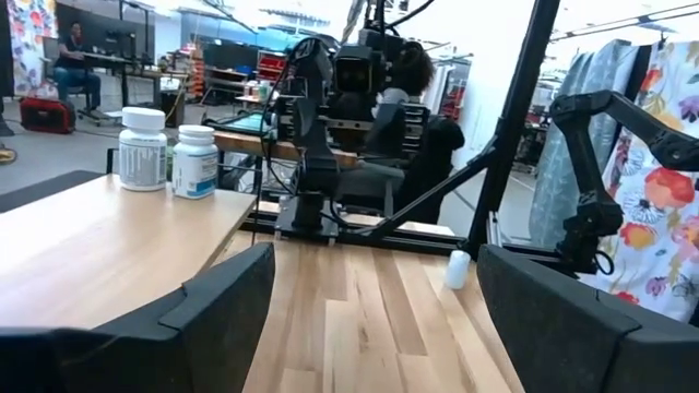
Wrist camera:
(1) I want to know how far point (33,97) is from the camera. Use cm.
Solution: Its depth is about 398.0 cm.
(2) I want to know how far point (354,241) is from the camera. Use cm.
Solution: Its depth is about 74.0 cm.
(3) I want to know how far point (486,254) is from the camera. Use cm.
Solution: Its depth is about 10.2 cm.
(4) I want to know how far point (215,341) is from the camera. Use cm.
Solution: Its depth is about 6.9 cm.
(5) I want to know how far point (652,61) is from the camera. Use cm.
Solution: Its depth is about 255.5 cm.
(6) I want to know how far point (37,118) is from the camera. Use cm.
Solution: Its depth is about 400.8 cm.
